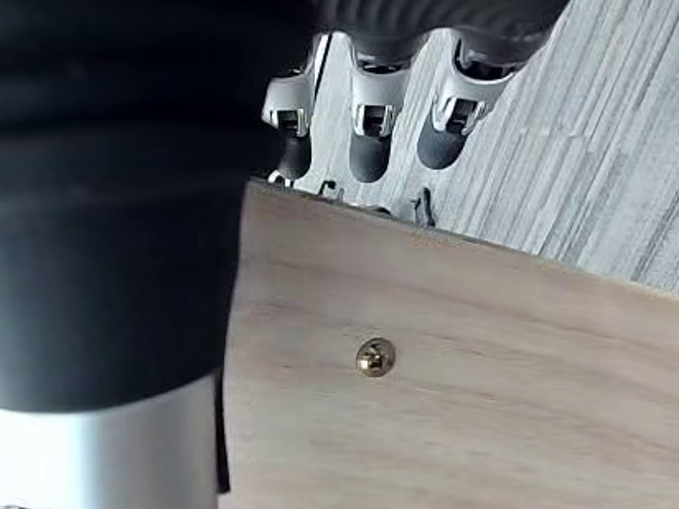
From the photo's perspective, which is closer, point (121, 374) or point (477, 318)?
point (121, 374)

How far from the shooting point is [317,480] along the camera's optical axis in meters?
0.128

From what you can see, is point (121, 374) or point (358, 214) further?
point (358, 214)

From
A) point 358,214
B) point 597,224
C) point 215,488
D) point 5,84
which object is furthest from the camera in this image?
point 597,224

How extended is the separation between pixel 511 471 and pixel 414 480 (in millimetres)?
28

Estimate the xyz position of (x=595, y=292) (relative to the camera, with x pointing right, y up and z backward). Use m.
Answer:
(0.062, -0.010, -0.127)

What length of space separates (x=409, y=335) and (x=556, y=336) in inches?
1.40

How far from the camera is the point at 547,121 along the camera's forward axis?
4.230 feet

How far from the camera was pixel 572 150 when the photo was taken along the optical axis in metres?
1.171

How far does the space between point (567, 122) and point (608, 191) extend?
0.251m

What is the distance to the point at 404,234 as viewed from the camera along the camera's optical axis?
12.5 centimetres

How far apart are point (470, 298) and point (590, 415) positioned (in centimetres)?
5.1

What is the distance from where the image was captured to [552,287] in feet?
0.409

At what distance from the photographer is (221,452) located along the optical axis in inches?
3.18

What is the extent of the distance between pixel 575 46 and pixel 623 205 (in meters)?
0.472

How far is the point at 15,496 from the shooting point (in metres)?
0.058

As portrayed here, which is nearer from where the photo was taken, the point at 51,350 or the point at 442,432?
the point at 51,350

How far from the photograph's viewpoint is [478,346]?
0.128 metres

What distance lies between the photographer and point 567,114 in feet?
4.021

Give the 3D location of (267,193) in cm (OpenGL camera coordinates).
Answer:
(-1.7, 1.4, -11.5)

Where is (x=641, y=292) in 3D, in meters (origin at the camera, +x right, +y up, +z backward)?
(0.075, -0.010, -0.132)

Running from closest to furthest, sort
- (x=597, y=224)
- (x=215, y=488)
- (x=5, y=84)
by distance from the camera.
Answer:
(x=5, y=84) < (x=215, y=488) < (x=597, y=224)

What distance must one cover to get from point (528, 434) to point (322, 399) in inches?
2.26
